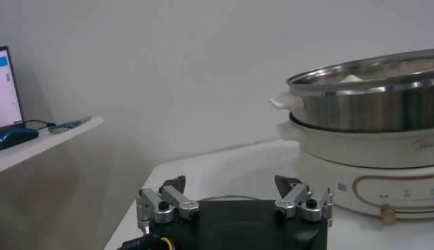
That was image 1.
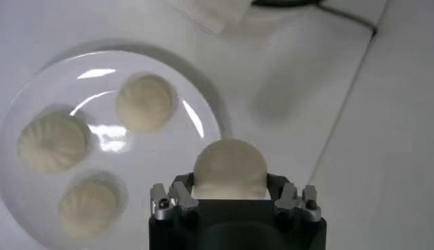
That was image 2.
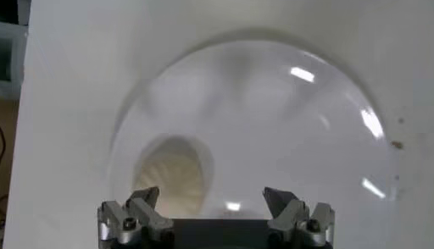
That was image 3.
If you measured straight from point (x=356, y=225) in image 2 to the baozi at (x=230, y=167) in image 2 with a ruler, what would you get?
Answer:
45.5 centimeters
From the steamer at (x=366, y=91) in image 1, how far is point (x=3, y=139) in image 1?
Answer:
64.7 centimeters
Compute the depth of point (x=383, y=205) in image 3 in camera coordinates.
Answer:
32.5 centimeters
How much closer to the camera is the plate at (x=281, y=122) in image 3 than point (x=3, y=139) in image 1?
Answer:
12.2 centimeters
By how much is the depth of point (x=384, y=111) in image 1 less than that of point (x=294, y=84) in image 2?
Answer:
12.7 centimeters
